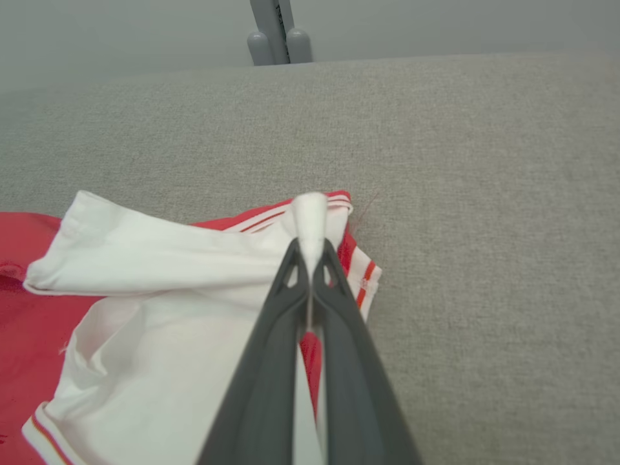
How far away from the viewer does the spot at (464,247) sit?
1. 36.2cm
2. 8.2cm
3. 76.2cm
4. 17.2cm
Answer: 4
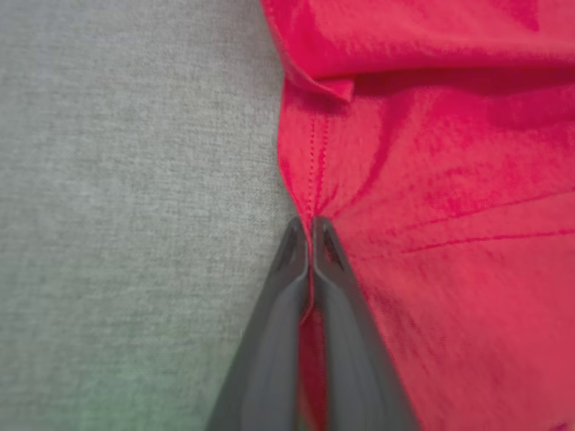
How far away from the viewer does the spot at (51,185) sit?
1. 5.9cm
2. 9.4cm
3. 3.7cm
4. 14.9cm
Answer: 2
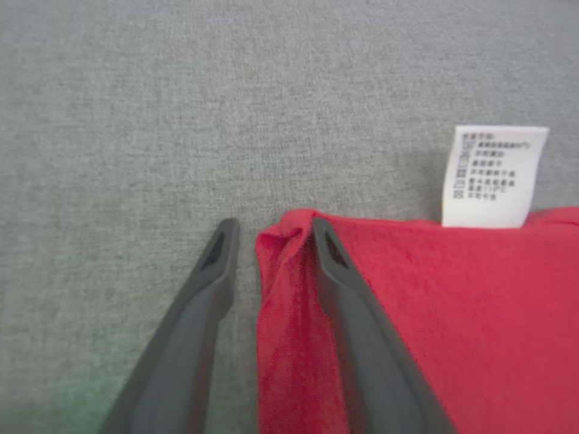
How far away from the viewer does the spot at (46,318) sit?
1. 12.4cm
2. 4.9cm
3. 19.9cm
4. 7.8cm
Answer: 4
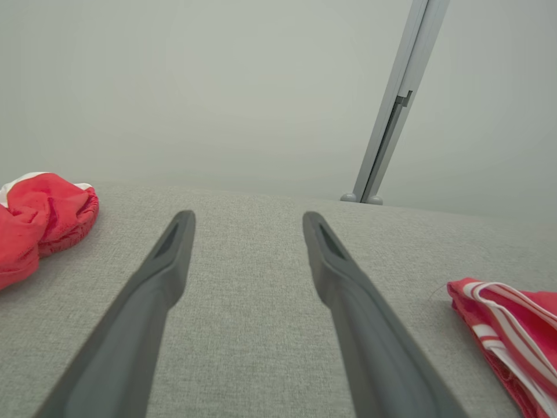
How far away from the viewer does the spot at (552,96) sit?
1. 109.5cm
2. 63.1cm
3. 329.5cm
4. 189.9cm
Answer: 2
